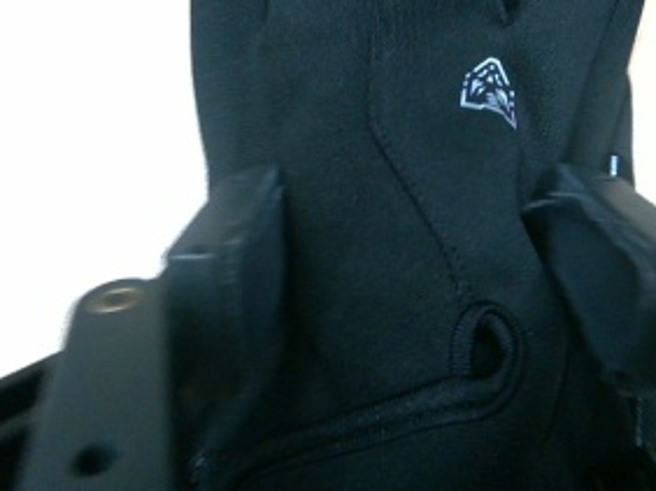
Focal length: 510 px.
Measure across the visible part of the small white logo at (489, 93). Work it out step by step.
True size: about 1.1 cm
Edges: (461, 93), (512, 93)
Size in pixels = 512 - 461 = 51 px
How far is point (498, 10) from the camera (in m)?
0.10
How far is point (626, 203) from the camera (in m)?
0.08
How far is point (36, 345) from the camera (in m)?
0.11
